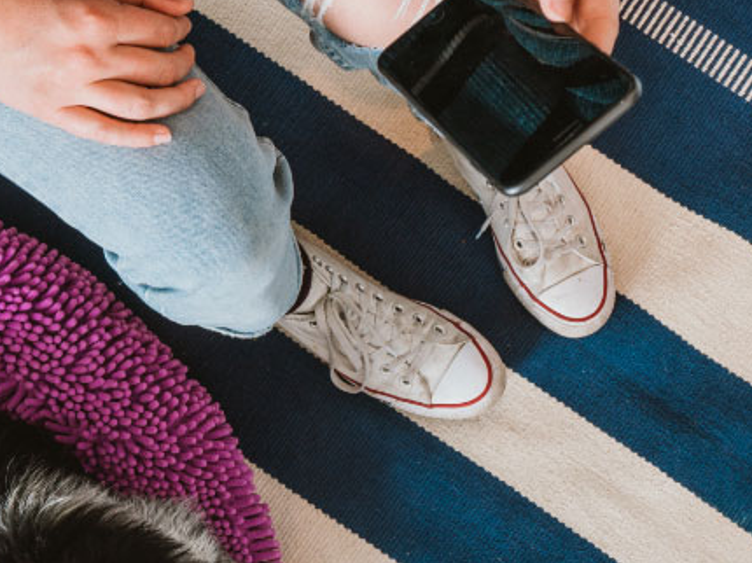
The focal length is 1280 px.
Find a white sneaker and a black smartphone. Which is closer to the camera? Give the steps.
White sneaker: pixel (392, 343), depth ~ 106.8 cm
Black smartphone: pixel (508, 84), depth ~ 75.2 cm
Comparison: 75.2 < 106.8
Answer: black smartphone
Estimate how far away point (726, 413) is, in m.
1.10
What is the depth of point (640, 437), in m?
1.10
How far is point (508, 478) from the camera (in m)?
1.11
